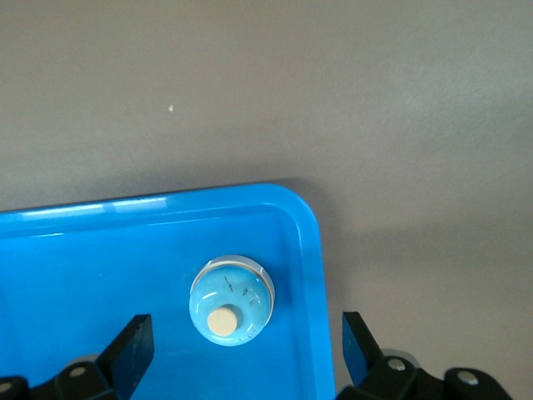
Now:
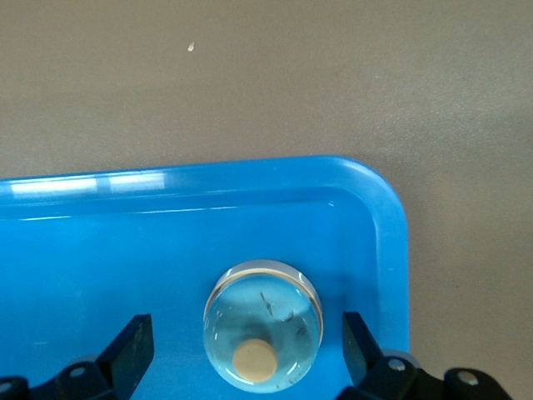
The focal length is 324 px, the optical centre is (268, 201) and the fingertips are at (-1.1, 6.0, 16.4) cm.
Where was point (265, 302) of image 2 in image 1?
[228, 284]
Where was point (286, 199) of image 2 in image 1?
[242, 212]
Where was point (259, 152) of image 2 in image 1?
[223, 180]
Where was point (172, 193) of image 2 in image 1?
[163, 212]
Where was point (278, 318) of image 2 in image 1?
[237, 293]
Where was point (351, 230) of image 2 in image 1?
[287, 232]
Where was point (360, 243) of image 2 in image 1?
[292, 241]
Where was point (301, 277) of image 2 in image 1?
[255, 264]
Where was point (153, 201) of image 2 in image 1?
[148, 218]
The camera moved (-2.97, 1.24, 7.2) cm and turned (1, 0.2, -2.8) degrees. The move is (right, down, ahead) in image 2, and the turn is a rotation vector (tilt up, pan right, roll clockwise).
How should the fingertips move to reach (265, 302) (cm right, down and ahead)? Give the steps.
Same point in image 1: (228, 284)
Lens distortion: small
Corrected for the turn = (228, 284) rotated by (-1, -0.2, 2.8) degrees = (222, 288)
Disparity in x = 222 - 265 = -43 px
Pixels from centre = 222 - 268 = -46 px
Depth = (focal length × move right - pixels from centre × move ahead) / disparity = (324 × (-2.97) - (-46) × 7.2) / (-43) = (-962.28 - (-331.2)) / (-43) = -631.08 / (-43) = 14.7 cm
Right of the camera = (x - centre x) × depth / focal length = (265 - 268) × 14.7 / 324 = -0.1 cm
Down from the camera = (y - centre y) × depth / focal length = (302 - 201) × 14.7 / 324 = 4.6 cm
From the fingertips = (right, down, depth) - fingertips = (-0.1, 4.6, 14.7) - (-1.1, 6.0, 16.4) = (1.0, -1.4, -1.7) cm
Would closing now pinch that exact spot? maybe
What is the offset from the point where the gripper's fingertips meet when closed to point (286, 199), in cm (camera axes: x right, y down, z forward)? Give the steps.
Same point in image 1: (242, 212)
Lens distortion: small
Corrected for the turn = (242, 212) rotated by (-1, -0.2, 2.8) degrees = (240, 216)
Disparity in x = 240 - 286 = -46 px
Pixels from centre = 240 - 268 = -28 px
Depth = (focal length × move right - pixels from centre × move ahead) / disparity = (324 × (-2.97) - (-28) × 7.2) / (-46) = (-962.28 - (-201.6)) / (-46) = -760.68 / (-46) = 16.5 cm
Right of the camera = (x - centre x) × depth / focal length = (286 - 268) × 16.5 / 324 = 0.9 cm
Down from the camera = (y - centre y) × depth / focal length = (199 - 201) × 16.5 / 324 = -0.1 cm
From the fingertips = (right, down, depth) - fingertips = (0.9, -0.1, 16.5) - (-1.1, 6.0, 16.4) = (2.0, -6.1, 0.1) cm
Would closing now pinch that exact spot? no
